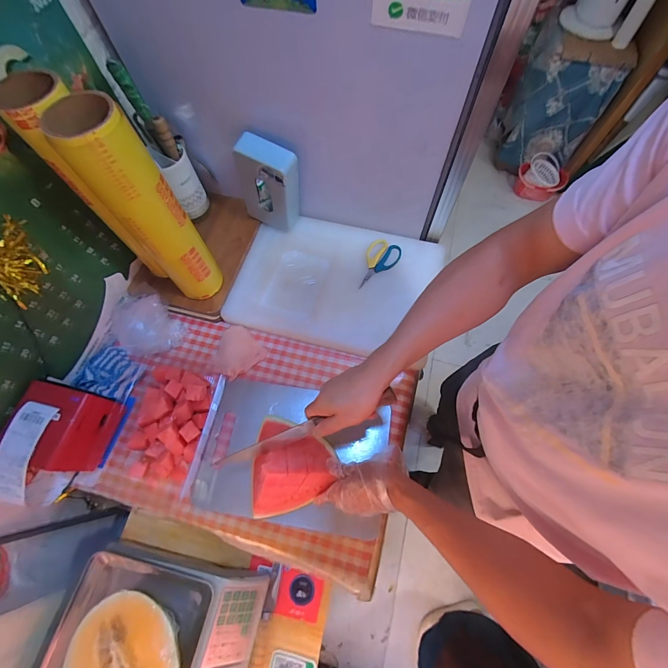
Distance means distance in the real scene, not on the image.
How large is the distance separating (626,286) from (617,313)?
0.067 feet

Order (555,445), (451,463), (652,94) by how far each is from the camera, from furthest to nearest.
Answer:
(652,94) > (451,463) > (555,445)

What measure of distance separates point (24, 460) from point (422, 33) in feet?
2.788

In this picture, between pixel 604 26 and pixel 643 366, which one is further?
pixel 604 26

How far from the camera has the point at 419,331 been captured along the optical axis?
16.39 inches

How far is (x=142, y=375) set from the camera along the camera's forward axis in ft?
2.189

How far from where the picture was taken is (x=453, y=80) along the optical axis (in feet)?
1.568

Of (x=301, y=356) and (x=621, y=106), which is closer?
(x=301, y=356)

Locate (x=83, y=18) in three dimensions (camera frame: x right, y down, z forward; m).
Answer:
(-0.419, -0.529, 0.539)

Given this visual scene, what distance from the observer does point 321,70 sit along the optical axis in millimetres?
536

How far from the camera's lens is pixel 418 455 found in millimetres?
1346

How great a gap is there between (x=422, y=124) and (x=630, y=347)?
0.492 m

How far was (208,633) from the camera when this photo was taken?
0.556m

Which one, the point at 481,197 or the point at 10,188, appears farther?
the point at 481,197

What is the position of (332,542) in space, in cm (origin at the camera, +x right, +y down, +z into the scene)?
(-0.3, 35.2, 54.5)

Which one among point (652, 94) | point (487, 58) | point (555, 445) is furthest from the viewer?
point (652, 94)

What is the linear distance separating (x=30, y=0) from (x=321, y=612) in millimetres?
1142

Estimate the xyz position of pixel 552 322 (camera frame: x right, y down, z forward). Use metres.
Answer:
(0.219, -0.012, 0.322)

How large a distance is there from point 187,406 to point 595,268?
626 millimetres

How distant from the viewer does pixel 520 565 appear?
1.060 feet

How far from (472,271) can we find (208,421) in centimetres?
50.7

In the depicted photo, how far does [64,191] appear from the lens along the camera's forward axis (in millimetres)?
560

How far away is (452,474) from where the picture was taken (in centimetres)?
65.5
